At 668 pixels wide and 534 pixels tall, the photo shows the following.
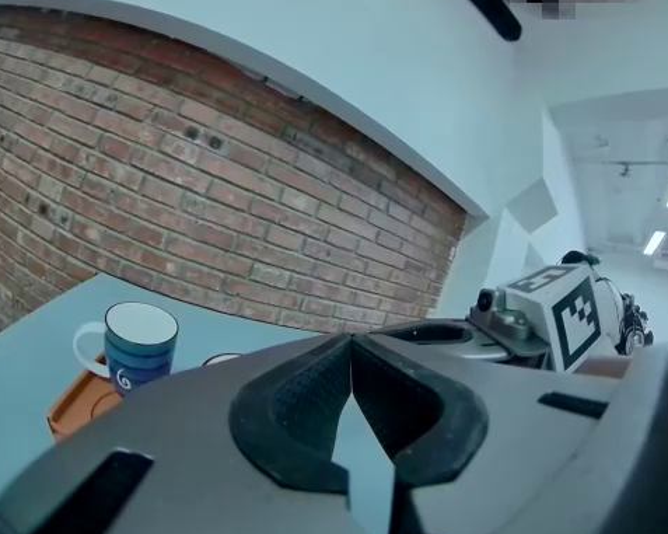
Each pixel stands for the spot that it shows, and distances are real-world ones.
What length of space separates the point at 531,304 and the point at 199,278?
0.652 metres

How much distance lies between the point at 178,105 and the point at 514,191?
1249mm

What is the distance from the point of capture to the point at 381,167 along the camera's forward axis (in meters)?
0.667

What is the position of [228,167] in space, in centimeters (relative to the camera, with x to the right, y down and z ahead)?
(-28.4, -25.6, 49.1)

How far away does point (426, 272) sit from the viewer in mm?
868

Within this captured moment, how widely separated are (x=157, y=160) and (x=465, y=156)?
1000 mm

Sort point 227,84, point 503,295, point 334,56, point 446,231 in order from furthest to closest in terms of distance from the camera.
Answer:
point 446,231 > point 227,84 > point 334,56 > point 503,295

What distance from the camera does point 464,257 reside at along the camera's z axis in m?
0.882

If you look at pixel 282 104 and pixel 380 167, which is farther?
pixel 380 167

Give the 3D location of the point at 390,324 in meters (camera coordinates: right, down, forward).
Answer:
(0.225, 0.238, 0.845)

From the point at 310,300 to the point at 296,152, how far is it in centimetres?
45.6

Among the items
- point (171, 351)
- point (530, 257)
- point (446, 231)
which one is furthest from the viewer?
point (530, 257)

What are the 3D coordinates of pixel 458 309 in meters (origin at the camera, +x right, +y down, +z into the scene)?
(0.542, 0.199, 0.850)

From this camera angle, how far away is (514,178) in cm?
69.4

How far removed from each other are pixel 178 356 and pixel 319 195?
0.534 m

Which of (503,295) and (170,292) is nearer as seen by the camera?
(503,295)

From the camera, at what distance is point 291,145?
21.17 inches

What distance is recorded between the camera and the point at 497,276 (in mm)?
810

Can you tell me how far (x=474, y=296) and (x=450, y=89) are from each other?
84.8 cm

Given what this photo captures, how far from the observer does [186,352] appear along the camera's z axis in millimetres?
376

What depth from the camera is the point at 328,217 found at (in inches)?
25.08

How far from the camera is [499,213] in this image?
760mm

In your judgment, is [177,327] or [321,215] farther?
[321,215]
